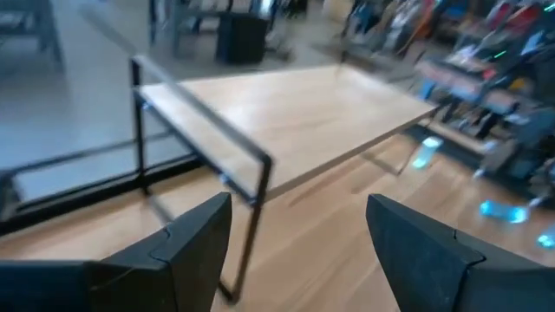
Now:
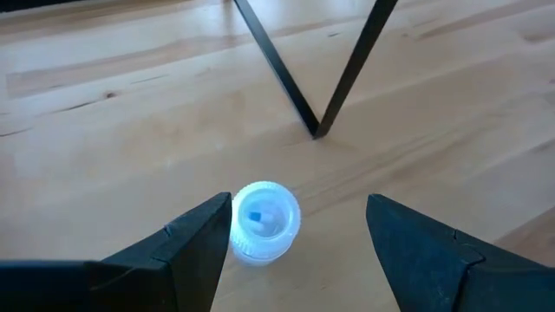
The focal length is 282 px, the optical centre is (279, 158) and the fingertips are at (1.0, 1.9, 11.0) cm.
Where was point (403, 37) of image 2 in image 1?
[280, 206]
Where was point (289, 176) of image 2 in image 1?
out of view
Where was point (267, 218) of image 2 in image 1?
out of view
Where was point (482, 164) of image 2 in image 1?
[348, 290]
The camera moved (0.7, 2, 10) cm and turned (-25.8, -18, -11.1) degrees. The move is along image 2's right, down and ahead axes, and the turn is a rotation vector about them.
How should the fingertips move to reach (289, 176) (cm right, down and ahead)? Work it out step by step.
Match in image 1: out of view, so can't triangulate
Estimated depth ≈ 18.9 cm
Right of the camera = (x − centre x) × depth / focal length = (289 − 279) × 18.9 / 282 = 0.7 cm
Down from the camera = (y − centre y) × depth / focal length = (176 − 158) × 18.9 / 282 = 1.2 cm
Offset = (right, down, depth) − fingertips = (0.7, 1.2, 18.9) − (1.0, 1.9, 11.0) = (-0.3, -0.7, 7.9) cm
Between the fingers? no
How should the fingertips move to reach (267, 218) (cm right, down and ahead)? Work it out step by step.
Match in image 1: out of view, so can't triangulate
Estimated depth ≈ 14.4 cm
Right of the camera = (x − centre x) × depth / focal length = (267 − 279) × 14.4 / 282 = -0.6 cm
Down from the camera = (y − centre y) × depth / focal length = (218 − 158) × 14.4 / 282 = 3.1 cm
Offset = (right, down, depth) − fingertips = (-0.6, 3.1, 14.4) − (1.0, 1.9, 11.0) = (-1.6, 1.2, 3.4) cm
Between the fingers? no
